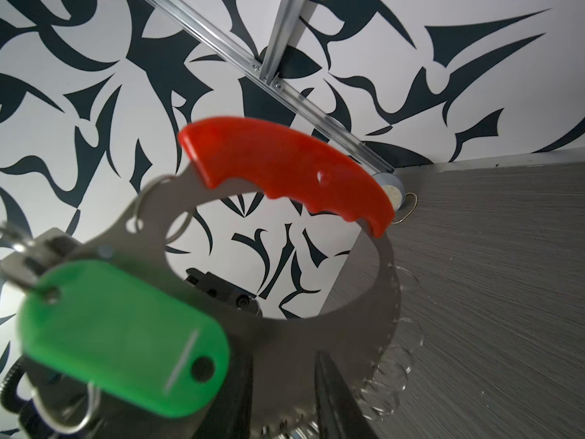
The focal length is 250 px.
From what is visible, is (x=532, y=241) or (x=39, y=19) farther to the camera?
(x=39, y=19)

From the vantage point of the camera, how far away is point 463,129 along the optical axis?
1.451 ft

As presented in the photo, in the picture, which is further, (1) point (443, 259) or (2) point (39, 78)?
(2) point (39, 78)

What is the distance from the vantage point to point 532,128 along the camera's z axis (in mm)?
369

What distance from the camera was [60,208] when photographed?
0.532 meters

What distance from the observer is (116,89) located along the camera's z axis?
1.776 ft

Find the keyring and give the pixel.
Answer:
(408, 274)

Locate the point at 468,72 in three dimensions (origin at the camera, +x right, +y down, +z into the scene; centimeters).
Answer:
(24.0, -18.7, 34.7)

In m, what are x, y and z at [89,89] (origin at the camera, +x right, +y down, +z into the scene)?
(-0.448, -0.268, 0.526)

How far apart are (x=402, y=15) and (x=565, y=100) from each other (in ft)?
0.718

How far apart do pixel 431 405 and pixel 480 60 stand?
42.6cm

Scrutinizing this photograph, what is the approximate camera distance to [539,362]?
26.8 cm

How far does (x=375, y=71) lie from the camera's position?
0.432m

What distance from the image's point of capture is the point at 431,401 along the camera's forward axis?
13.22 inches

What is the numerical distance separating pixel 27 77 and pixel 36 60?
0.122ft

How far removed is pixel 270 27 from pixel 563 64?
0.425m

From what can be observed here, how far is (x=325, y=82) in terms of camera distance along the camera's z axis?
1.735ft
